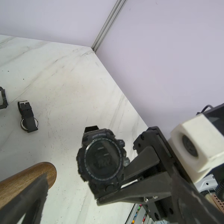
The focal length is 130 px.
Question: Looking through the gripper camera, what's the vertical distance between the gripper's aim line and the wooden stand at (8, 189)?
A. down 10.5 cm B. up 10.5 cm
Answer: A

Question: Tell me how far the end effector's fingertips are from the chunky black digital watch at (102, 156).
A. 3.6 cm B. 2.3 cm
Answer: A

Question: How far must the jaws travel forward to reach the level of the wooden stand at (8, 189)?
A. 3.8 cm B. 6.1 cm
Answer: B

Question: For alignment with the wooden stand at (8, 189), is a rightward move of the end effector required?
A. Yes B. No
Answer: B

